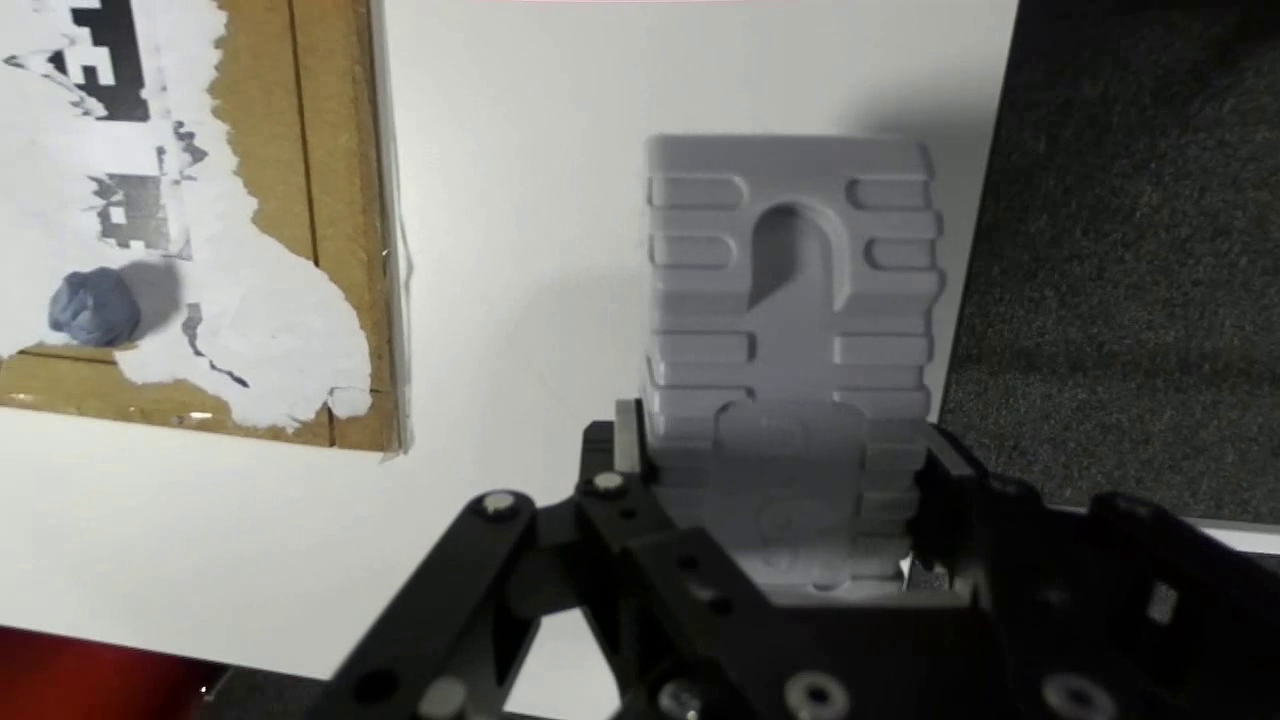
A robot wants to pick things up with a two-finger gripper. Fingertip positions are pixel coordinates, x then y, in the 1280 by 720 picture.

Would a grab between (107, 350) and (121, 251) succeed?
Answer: Yes

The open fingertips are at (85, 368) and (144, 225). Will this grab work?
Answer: Yes

